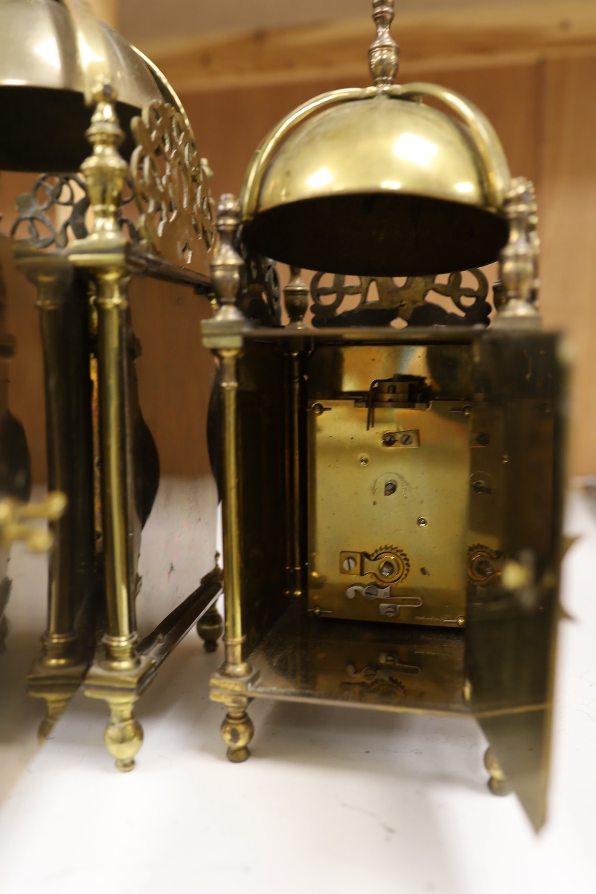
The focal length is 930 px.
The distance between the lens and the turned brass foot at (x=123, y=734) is 31 centimeters.
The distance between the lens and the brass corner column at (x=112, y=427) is 30 centimeters.
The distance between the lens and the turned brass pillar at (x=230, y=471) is 31 centimeters.
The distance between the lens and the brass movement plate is 36 centimeters.
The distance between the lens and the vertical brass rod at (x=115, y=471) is 31 centimeters.
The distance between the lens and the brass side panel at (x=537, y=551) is 25 centimeters.
